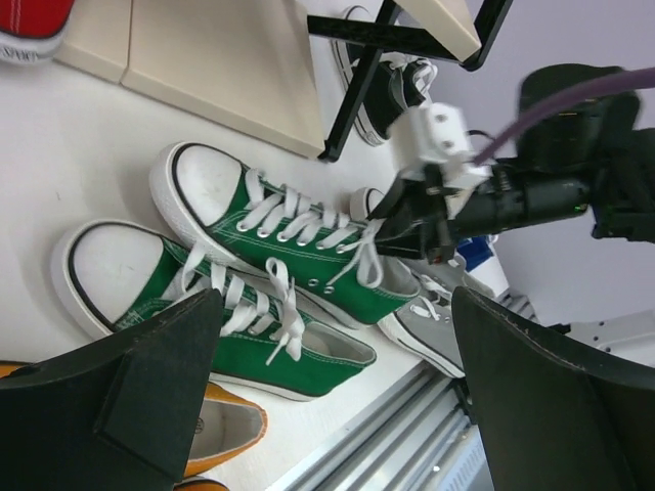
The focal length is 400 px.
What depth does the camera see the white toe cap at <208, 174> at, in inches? Roughly 11.8 inches
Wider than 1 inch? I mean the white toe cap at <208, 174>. Yep
